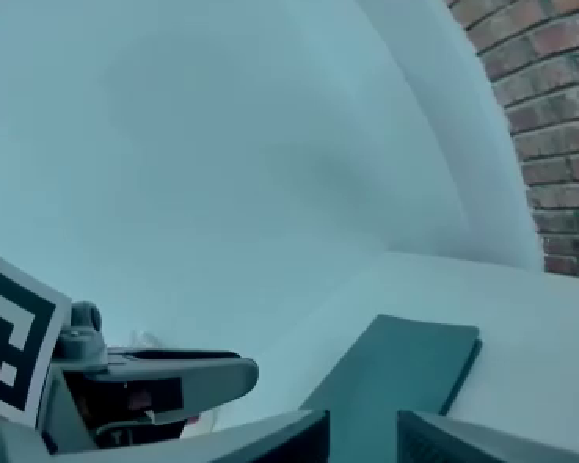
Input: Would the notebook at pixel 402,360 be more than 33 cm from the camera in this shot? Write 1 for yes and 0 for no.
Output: 0
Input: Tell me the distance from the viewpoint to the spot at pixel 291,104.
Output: Roughly 47.6 cm.
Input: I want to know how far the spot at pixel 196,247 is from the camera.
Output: Roughly 43.8 cm.
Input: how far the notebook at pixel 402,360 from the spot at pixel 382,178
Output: Roughly 40.4 cm.
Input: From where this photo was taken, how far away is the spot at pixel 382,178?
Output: Roughly 50.4 cm.
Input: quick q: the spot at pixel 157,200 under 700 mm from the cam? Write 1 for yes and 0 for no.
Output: 1
